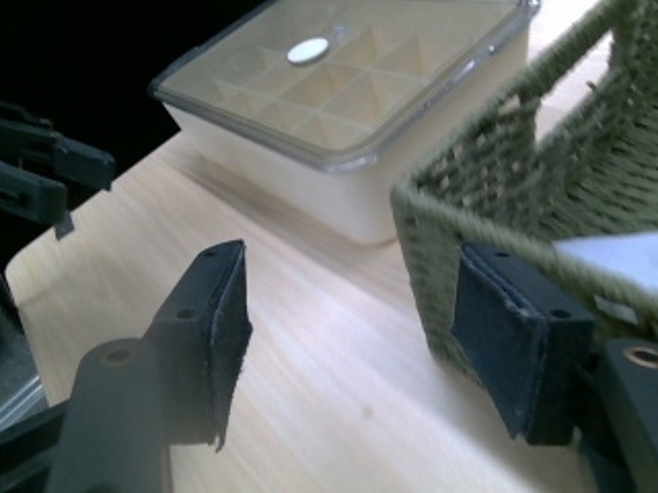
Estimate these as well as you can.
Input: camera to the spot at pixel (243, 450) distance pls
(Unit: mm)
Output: Somewhere near 244 millimetres.
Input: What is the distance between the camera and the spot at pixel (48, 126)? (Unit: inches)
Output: The spot at pixel (48, 126) sits about 11.2 inches away.
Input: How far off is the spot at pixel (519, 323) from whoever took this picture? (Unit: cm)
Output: The spot at pixel (519, 323) sits about 7.7 centimetres away.
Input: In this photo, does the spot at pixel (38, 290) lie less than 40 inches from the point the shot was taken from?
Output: yes
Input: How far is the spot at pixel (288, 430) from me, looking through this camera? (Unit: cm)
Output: It's 24.3 centimetres away.
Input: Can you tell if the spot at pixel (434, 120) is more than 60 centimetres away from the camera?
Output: no
